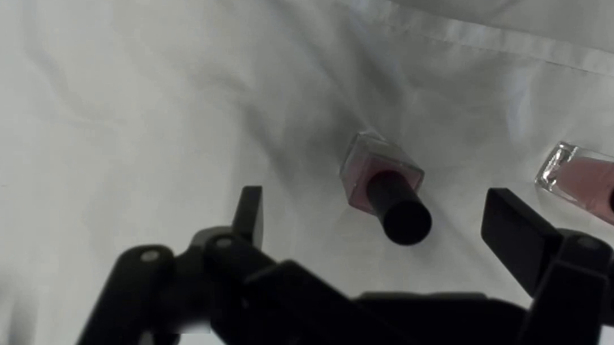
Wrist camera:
<question>For someone opposite the camera, to bring the pink bottle near [582, 174] closer to the black cap near [403, 214], should I say move it to your right or left?</question>
<answer>right</answer>
<question>A curtain drawn across the picture starting from the left side would cover which first, the black cap near [403, 214] or the pink bottle near [582, 174]?</question>
<answer>the black cap</answer>
